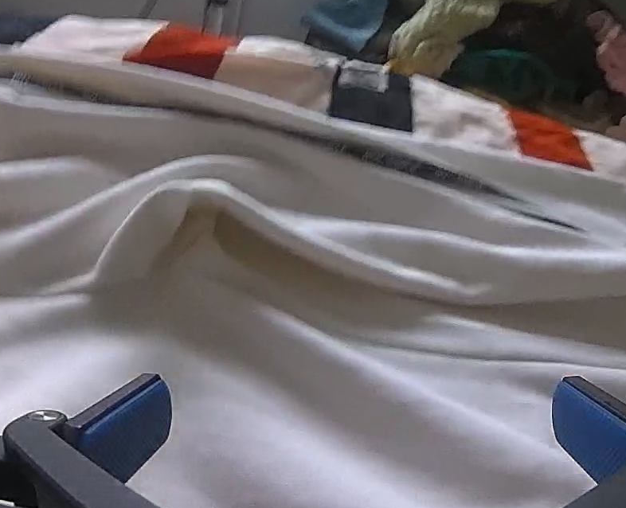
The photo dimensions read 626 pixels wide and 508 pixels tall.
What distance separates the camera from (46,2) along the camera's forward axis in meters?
1.635

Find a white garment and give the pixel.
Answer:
[277,288]

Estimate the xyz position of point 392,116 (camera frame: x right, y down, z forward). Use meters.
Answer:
(0.084, -0.147, 0.624)

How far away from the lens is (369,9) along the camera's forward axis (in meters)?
1.537

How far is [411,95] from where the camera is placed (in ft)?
2.210

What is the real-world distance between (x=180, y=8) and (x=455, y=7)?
0.826 m

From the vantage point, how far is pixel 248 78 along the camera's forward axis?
0.579 m

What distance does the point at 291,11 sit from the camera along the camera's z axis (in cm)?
167.8

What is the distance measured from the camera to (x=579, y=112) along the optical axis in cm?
130.5

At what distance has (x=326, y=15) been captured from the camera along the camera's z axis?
5.020 ft

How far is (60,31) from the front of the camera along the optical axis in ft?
1.896

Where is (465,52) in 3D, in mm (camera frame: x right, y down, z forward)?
(359, -480, 1331)
